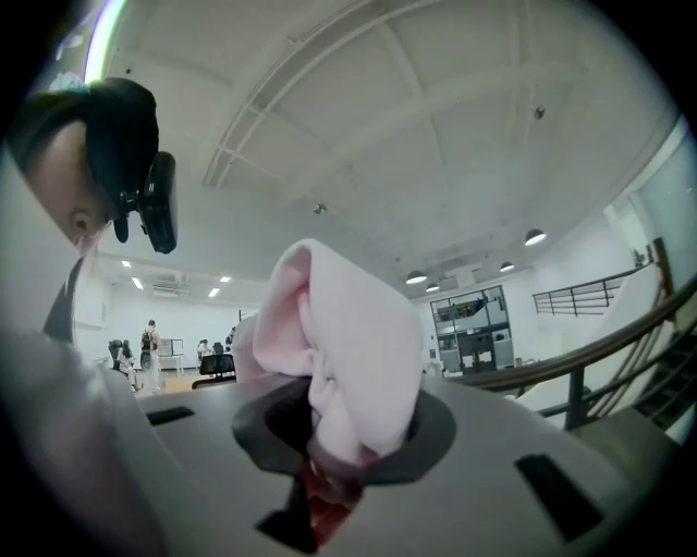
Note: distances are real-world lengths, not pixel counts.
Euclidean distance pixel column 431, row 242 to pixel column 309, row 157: 13 ft
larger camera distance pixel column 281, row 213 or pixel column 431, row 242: pixel column 431, row 242
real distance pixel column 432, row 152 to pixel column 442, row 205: 4 ft
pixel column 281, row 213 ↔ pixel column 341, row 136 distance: 5 ft
